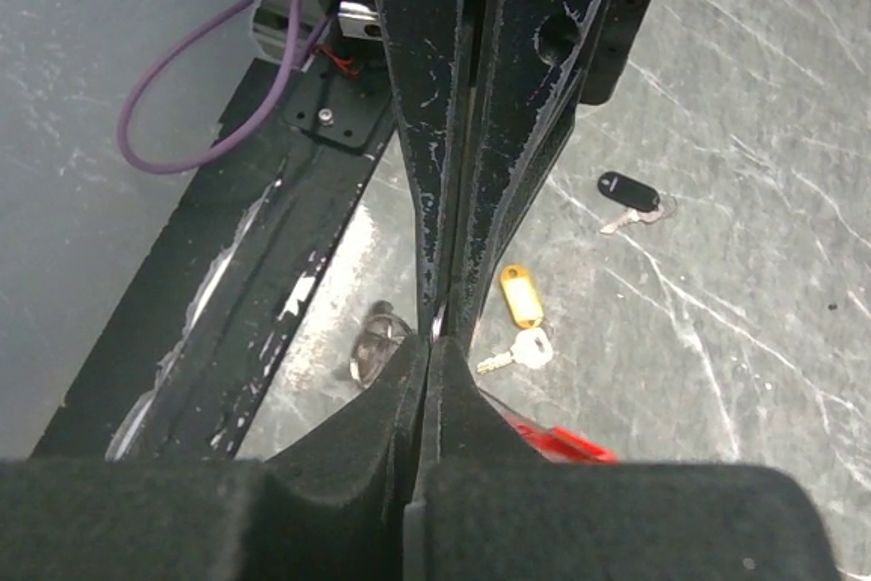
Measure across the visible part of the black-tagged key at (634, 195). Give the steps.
Real size ≈ 4.7 cm
Edges: (600, 179), (656, 205)
Size in pixels = √((656 − 600)² + (205 − 179)²) = 62 px
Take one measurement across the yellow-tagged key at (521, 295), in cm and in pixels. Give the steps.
Real size ≈ 4.9 cm
Edges: (509, 265), (534, 327)
Size in pixels = √((534 − 509)² + (327 − 265)²) = 67 px
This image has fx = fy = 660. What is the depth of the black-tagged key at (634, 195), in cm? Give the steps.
Distance from the camera = focal length × real size ÷ size in pixels = 660 × 4.7 ÷ 62 = 50.0 cm
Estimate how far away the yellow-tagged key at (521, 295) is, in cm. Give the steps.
Distance from the camera = focal length × real size ÷ size in pixels = 660 × 4.9 ÷ 67 = 48.3 cm
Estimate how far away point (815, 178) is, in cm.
51.9
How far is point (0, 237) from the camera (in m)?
0.47
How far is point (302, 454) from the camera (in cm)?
8.2
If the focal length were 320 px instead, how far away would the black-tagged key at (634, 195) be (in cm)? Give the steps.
Distance from the camera = focal length × real size ÷ size in pixels = 320 × 4.7 ÷ 62 = 24.3 cm
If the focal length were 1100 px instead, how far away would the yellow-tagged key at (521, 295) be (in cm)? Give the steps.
Distance from the camera = focal length × real size ÷ size in pixels = 1100 × 4.9 ÷ 67 = 80.4 cm
